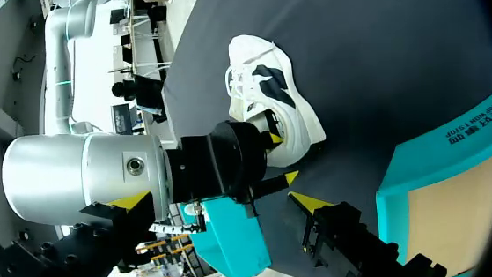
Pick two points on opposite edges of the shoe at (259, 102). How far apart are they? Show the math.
Actual size ≈ 12.9 cm
Edges: (232, 116), (295, 85)
Size in pixels = √((295 − 232)² + (116 − 85)²) = 70 px
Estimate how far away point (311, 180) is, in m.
0.325
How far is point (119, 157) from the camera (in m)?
0.143
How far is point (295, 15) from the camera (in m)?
0.283
